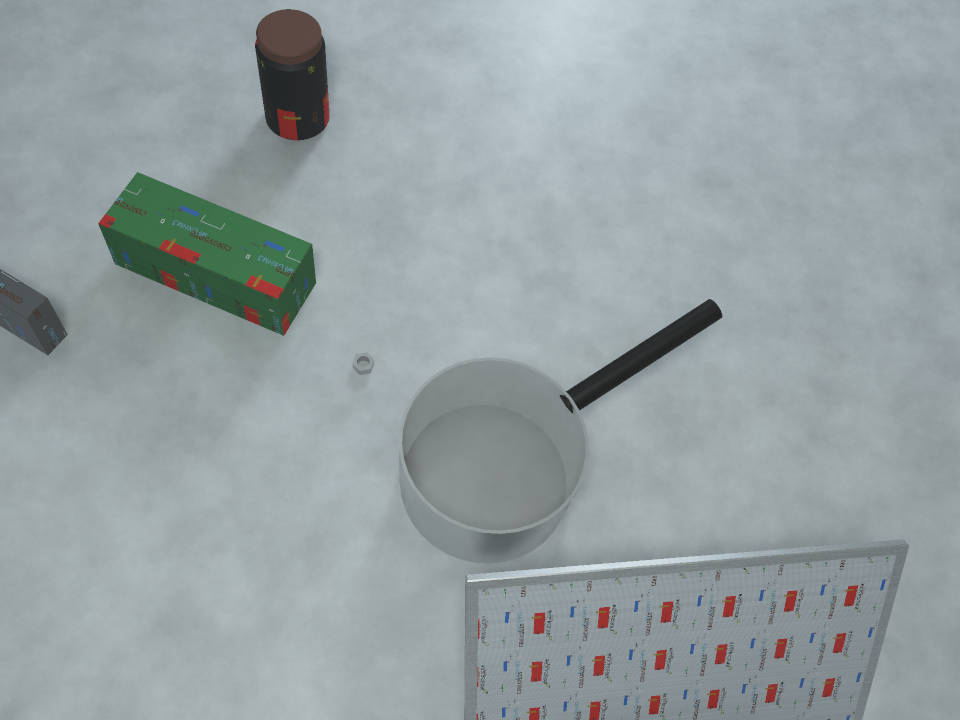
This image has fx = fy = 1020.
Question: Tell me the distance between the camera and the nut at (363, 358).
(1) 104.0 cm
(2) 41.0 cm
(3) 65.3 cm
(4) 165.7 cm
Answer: (1)

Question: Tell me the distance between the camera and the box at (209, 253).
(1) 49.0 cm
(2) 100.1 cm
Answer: (2)

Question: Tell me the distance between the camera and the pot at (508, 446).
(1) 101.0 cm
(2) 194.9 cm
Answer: (1)

